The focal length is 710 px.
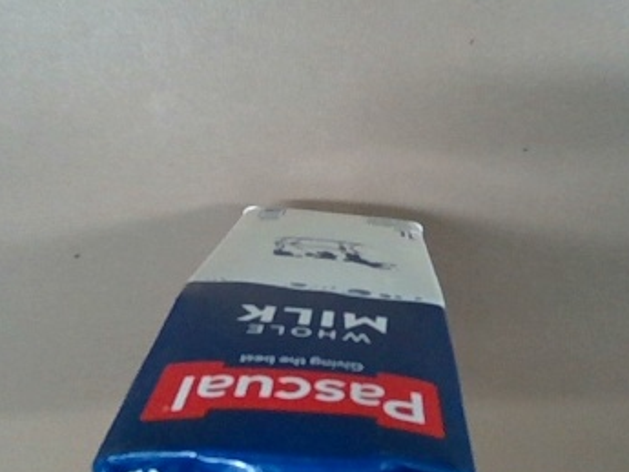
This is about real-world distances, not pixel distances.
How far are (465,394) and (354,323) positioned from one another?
0.674 feet

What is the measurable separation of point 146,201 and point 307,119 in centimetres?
8.5

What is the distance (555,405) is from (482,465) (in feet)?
0.165

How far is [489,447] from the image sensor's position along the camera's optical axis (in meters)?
0.360

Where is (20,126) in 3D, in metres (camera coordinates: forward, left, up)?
(0.334, 0.135, 0.050)

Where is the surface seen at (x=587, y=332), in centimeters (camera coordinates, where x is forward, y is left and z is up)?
(34.1, -13.5, -4.8)

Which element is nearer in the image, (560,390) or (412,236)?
(412,236)

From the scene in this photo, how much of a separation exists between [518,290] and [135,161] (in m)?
0.191

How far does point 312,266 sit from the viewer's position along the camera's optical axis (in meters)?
0.210

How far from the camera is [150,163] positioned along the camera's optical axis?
33.4 cm

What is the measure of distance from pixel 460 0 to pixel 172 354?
8.79 inches

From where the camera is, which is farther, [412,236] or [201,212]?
[201,212]

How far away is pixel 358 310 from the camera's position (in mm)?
177

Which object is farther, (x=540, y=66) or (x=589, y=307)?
(x=589, y=307)

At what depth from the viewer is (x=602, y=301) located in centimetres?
33.6

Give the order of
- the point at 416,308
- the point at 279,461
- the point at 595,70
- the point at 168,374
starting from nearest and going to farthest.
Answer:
the point at 279,461 → the point at 168,374 → the point at 416,308 → the point at 595,70

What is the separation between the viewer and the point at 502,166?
1.062ft

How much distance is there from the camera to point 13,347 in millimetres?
363

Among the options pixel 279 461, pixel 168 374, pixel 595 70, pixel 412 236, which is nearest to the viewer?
pixel 279 461

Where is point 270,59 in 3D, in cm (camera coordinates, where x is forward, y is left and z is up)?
(31.9, 1.9, 7.7)

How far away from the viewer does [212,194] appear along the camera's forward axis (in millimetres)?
336

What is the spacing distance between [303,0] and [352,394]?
221mm

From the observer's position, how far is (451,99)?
0.318m
